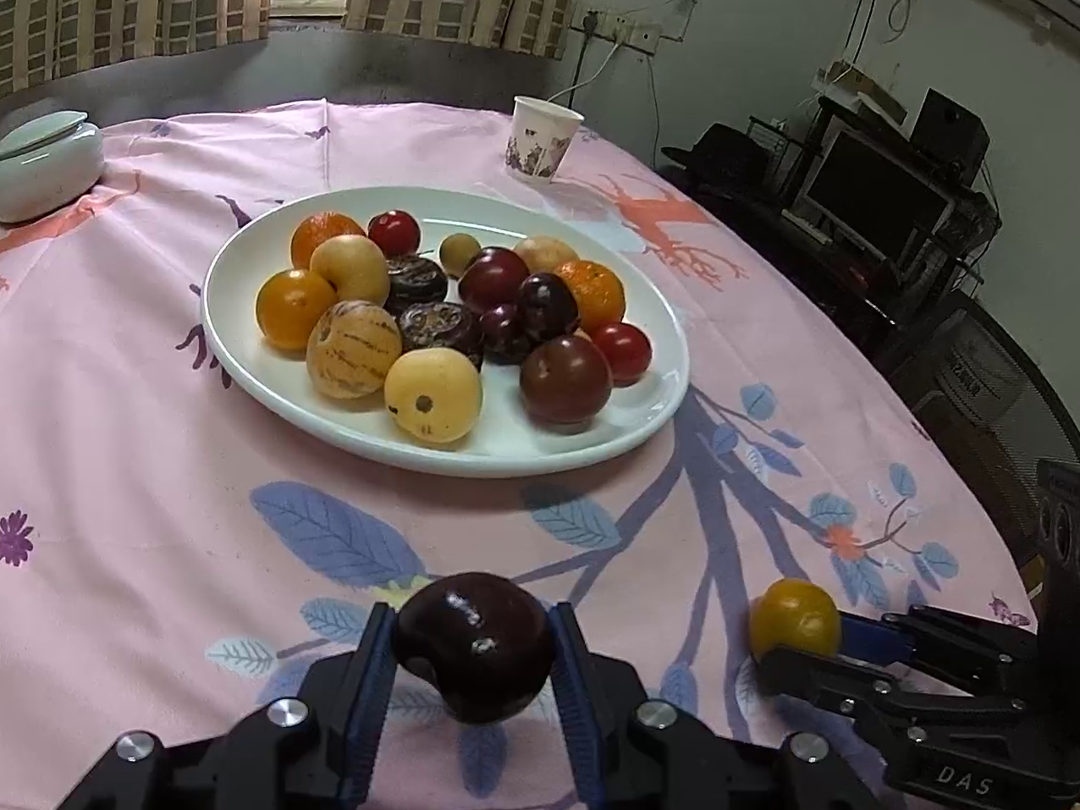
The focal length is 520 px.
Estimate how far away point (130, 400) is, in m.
0.206
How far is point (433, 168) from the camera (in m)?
0.440
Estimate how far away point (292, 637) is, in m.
0.158
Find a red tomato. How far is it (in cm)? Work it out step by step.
Position in the image: (627, 349)
Opposite edges: (611, 323), (640, 376)
Span in the image = sqrt((640 - 611)**2 + (376 - 323)**2) = 60 px
Physical span ~ 3.0 cm
Distance from the camera = focal length * physical span / span in the image = 520 * 3.0 / 60 = 26.0 cm
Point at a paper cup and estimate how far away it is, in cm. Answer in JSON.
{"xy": [542, 127], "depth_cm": 40.9}
